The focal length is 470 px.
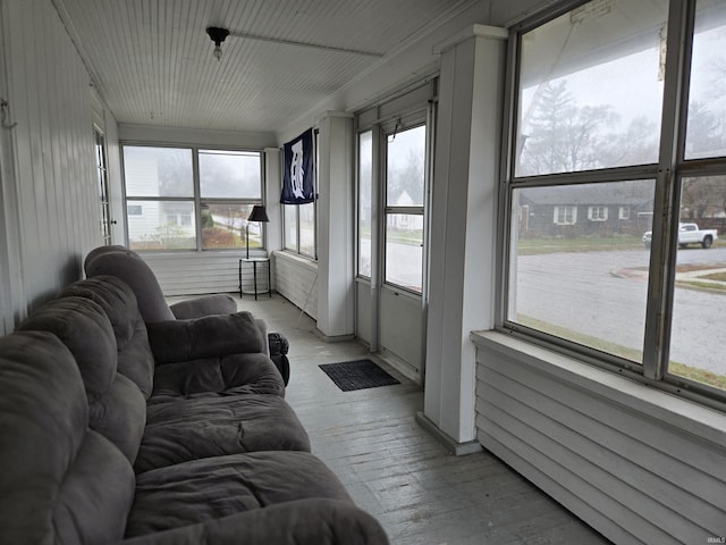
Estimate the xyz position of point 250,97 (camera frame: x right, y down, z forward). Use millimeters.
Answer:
(-1210, -1879, 5062)

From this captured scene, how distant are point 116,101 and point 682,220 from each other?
5.61 meters

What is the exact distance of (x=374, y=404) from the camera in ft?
10.8

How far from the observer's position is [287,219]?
24.4 feet

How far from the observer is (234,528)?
108 cm

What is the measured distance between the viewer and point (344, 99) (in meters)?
4.64

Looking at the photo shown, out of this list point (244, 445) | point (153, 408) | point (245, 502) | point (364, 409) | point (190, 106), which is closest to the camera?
point (245, 502)

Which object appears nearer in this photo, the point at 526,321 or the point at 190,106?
the point at 526,321

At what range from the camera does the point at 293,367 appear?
4.08 meters

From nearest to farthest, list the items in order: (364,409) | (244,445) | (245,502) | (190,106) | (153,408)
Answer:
(245,502) → (244,445) → (153,408) → (364,409) → (190,106)

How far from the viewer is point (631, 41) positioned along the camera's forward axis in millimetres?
1880

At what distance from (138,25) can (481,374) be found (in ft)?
10.0

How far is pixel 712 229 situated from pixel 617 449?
89cm

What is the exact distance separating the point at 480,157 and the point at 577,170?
1.72 feet

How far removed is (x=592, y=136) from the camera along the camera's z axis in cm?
205

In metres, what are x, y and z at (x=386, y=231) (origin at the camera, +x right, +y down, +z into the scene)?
(0.21, -0.38, 4.30)

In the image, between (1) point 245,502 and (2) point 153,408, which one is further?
(2) point 153,408

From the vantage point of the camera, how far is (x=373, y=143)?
430cm

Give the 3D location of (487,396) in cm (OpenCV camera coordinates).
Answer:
(68, 68, 257)

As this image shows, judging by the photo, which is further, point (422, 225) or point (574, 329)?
point (422, 225)

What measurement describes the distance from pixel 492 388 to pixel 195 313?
199 centimetres

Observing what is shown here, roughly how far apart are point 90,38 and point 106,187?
7.24 feet

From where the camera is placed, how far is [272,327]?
539cm
